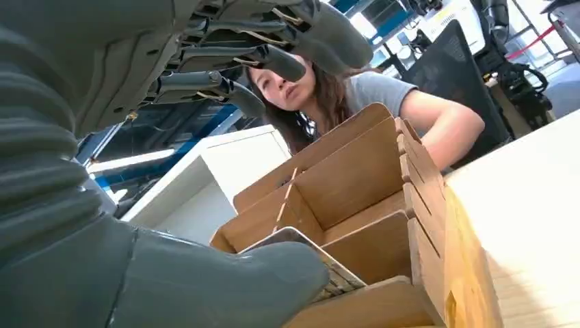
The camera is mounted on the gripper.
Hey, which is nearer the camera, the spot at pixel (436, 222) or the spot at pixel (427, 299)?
spot at pixel (427, 299)
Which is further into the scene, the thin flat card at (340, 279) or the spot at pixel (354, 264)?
spot at pixel (354, 264)
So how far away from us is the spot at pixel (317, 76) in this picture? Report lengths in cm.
63.6
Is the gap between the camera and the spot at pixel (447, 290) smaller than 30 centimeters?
yes
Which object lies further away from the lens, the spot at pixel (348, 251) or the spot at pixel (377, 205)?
spot at pixel (377, 205)
